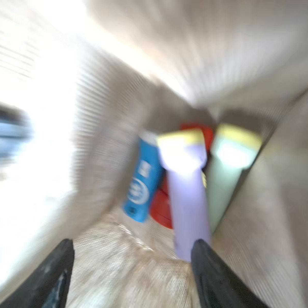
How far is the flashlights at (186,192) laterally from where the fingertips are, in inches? Maybe 1.9 inches right.
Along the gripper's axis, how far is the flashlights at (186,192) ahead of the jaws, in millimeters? 70 millimeters ahead.
